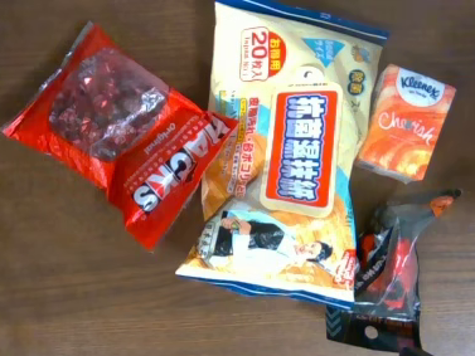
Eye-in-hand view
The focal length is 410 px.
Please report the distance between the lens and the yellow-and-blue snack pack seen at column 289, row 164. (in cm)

The depth is 29.2 cm.

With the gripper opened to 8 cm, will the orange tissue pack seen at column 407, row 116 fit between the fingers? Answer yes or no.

Yes

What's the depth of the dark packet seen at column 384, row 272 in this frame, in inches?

11.6 in from the camera.

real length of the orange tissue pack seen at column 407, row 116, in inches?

It measures roughly 3.1 in.

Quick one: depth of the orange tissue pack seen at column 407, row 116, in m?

0.299 m or so.

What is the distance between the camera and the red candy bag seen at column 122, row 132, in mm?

It's roughly 305 mm from the lens.

